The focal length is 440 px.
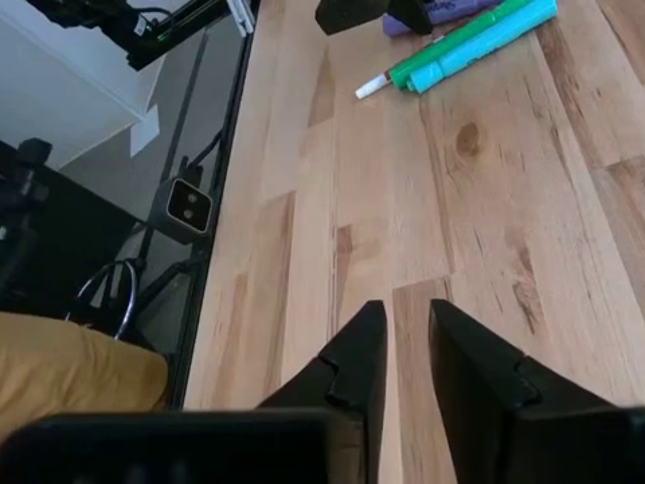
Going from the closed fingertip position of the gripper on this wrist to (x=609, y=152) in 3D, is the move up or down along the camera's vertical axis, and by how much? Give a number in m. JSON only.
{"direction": "up", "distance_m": 0.071}

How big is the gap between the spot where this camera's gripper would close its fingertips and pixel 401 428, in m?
0.16

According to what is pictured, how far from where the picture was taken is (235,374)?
0.33 metres

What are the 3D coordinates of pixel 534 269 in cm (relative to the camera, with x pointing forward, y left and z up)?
(23.5, -12.0, -1.6)

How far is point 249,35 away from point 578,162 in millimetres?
499

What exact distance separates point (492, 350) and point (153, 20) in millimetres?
886

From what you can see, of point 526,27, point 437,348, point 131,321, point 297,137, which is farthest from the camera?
point 131,321

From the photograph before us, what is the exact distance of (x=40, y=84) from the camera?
288.7cm

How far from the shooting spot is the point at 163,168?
260.6 cm

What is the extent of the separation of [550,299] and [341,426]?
0.21m

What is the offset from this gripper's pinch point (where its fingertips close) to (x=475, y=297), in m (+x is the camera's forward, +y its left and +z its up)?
(0.141, -0.068, -0.014)

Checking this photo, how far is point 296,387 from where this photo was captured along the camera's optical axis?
0.07 meters

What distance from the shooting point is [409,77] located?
0.35 metres

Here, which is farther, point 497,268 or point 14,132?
point 14,132

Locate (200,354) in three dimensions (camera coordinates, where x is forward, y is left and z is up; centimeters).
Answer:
(36.4, 9.7, -9.1)

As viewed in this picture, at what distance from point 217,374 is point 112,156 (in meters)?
3.18

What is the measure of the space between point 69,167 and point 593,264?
12.872ft

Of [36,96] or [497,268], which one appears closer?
[497,268]

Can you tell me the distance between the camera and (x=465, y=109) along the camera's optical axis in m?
0.32

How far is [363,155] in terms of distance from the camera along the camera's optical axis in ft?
1.19

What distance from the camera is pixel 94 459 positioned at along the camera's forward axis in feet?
0.13

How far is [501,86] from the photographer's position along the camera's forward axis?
0.31 meters

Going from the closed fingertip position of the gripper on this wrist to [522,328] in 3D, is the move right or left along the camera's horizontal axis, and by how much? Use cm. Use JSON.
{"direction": "right", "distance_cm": 8.5}

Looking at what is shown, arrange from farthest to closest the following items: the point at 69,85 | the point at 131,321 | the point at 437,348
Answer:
1. the point at 69,85
2. the point at 131,321
3. the point at 437,348

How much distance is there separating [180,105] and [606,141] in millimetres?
2973

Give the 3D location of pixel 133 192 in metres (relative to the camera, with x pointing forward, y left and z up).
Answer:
(2.680, 1.096, 0.288)
